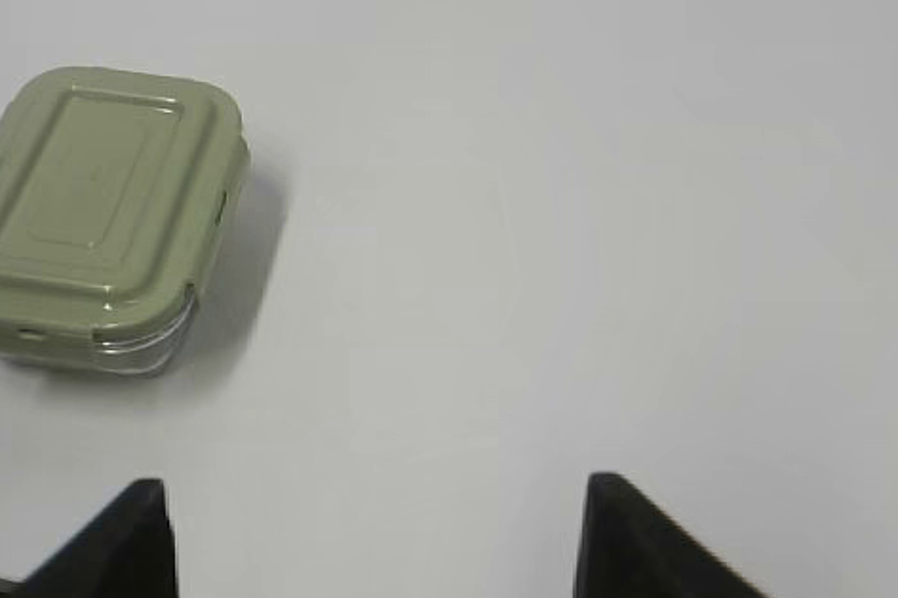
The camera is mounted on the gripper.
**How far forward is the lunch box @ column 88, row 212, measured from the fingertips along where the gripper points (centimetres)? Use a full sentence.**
The axial distance from the jaws to the lunch box @ column 88, row 212 is 26.3 centimeters.

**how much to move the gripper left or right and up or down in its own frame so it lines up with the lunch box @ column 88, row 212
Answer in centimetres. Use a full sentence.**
To line the gripper up with the lunch box @ column 88, row 212 in its own frame, it should move 10.7 centimeters to the left and 3.3 centimeters down.

